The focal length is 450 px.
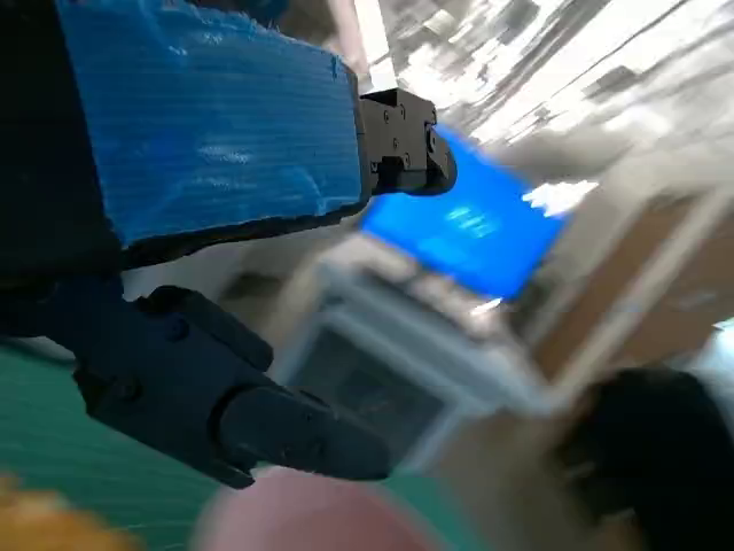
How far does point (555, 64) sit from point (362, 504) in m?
4.561

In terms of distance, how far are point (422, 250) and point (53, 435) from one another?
1.031m

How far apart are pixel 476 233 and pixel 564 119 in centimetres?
354.5

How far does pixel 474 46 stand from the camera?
4201mm

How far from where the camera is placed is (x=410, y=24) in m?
4.229

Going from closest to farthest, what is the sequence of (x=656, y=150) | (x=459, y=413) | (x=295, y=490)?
(x=295, y=490), (x=459, y=413), (x=656, y=150)

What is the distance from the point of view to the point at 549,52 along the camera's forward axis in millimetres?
3995

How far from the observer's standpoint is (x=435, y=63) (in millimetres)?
4306

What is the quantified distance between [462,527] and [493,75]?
14.638 feet

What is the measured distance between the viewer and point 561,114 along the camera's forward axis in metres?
4.170

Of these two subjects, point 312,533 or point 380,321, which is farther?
point 380,321

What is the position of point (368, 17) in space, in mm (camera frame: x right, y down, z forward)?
(30, -2457, 4213)

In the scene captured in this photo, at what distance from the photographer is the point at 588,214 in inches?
158.07

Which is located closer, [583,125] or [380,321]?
[380,321]

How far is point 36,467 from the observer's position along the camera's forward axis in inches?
12.19

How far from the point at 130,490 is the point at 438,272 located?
1053mm

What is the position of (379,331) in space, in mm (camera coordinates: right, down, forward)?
(34, 134, 1148)

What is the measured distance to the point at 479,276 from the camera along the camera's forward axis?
131.4 cm

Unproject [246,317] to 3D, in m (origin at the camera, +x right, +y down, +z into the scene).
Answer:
(-0.604, 0.197, 2.273)

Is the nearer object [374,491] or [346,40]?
[374,491]

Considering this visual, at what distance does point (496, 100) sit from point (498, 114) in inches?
5.37

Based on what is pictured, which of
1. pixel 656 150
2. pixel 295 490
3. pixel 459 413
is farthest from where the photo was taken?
pixel 656 150

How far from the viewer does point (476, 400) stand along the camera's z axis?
1.101m
